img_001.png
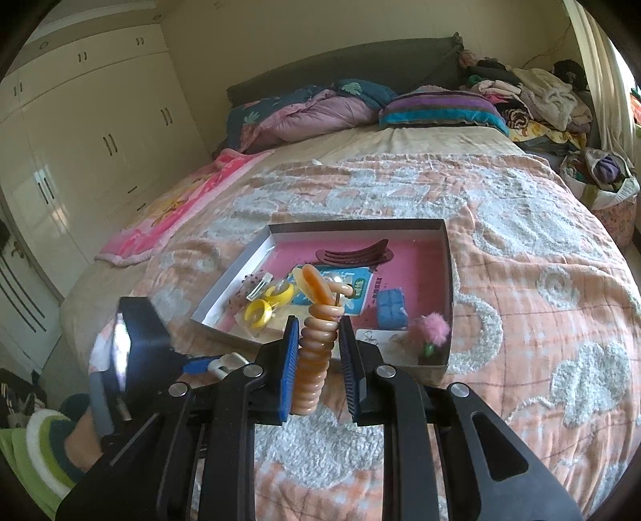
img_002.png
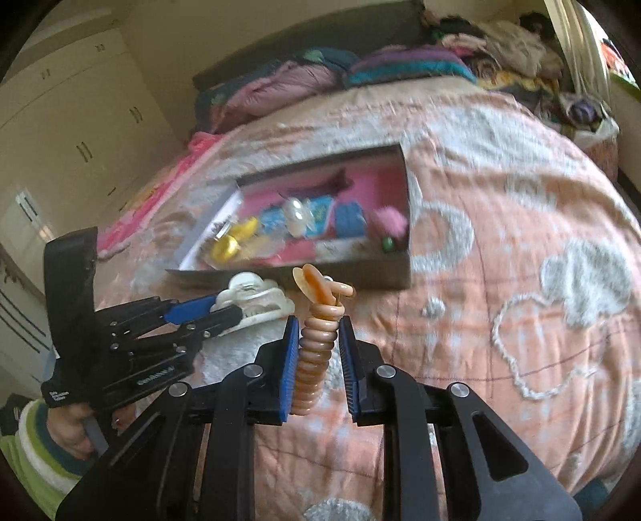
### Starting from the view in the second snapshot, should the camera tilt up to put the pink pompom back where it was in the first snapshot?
yes

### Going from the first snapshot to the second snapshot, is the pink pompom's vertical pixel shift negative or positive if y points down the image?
negative

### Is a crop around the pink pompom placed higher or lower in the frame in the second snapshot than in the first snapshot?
higher

